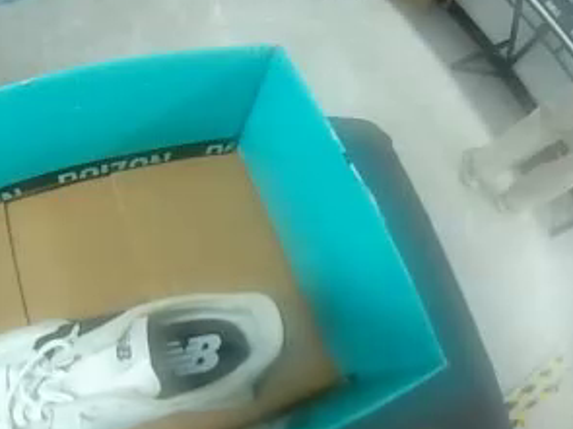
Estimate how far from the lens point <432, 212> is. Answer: 167.0 cm or so.
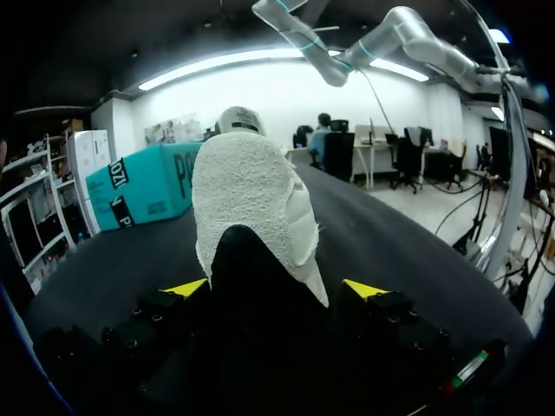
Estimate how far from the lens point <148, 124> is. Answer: 265.9 cm or so.
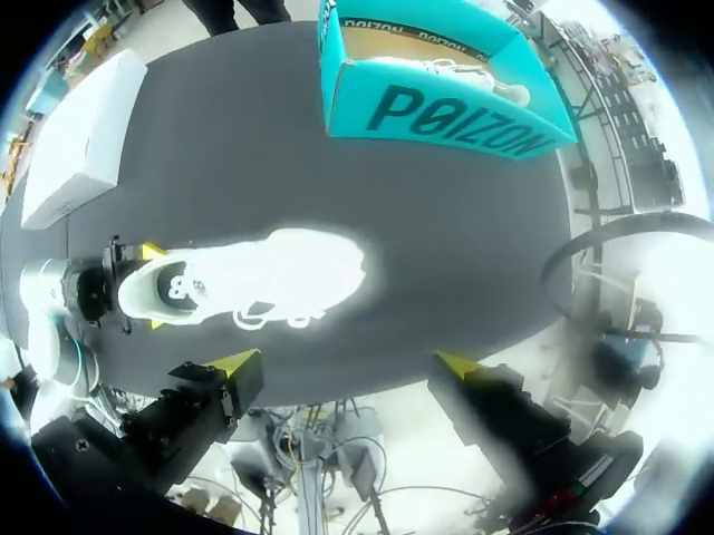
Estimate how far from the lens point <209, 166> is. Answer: 26.9 cm or so.
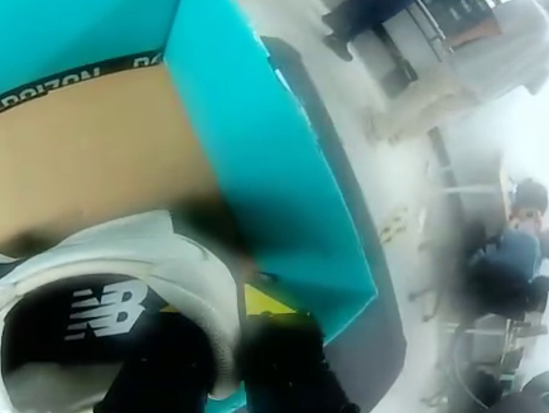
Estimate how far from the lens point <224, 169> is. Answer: 25.1 cm or so.
